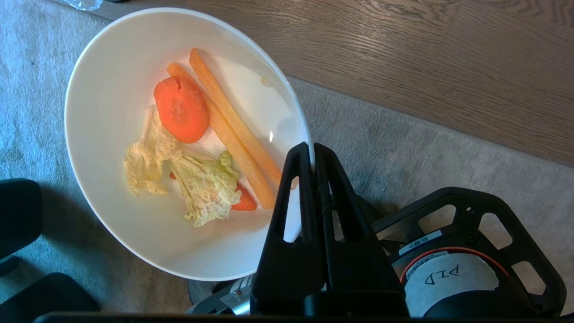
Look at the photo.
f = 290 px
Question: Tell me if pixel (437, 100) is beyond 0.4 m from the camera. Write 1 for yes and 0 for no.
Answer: 1

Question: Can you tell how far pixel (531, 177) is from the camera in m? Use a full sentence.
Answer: Looking through the camera, pixel (531, 177) is about 0.705 m away.

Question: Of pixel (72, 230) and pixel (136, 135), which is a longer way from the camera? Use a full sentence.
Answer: For pixel (72, 230) versus pixel (136, 135), the deeper object is pixel (72, 230).

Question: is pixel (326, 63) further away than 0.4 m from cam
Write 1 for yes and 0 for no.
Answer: 1

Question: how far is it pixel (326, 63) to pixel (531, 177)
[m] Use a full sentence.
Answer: The straight-line distance between pixel (326, 63) and pixel (531, 177) is 0.579 m.

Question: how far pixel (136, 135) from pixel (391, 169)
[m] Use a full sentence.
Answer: The straight-line distance between pixel (136, 135) and pixel (391, 169) is 0.701 m.

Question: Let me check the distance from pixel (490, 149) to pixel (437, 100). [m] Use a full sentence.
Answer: The segment joining pixel (490, 149) and pixel (437, 100) has a length of 0.180 m.

